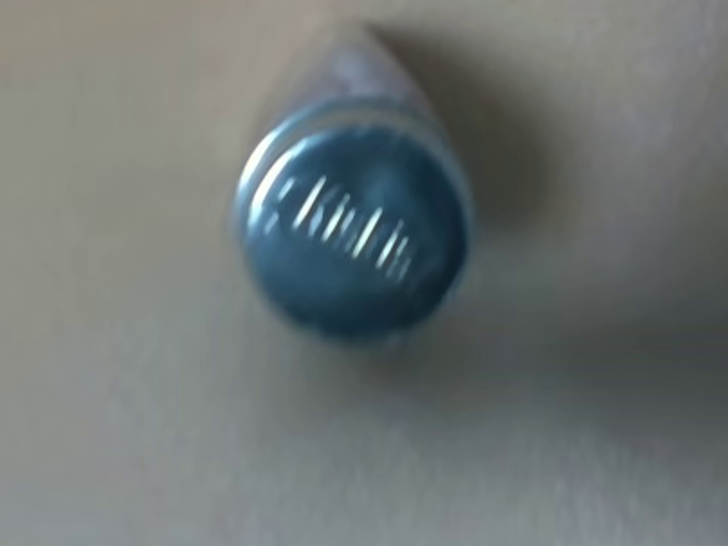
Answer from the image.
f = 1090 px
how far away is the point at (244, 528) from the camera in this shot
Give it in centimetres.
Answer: I'd say 25.1 centimetres.
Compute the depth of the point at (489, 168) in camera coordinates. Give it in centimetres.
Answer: The camera is 23.3 centimetres from the point at (489, 168).
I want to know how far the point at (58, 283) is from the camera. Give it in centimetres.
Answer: It's about 23.3 centimetres away.
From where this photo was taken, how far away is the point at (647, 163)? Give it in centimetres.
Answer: 23.5 centimetres or so.
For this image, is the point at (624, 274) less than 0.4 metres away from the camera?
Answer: Yes
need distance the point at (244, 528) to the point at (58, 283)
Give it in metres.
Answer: 0.071 metres or so.
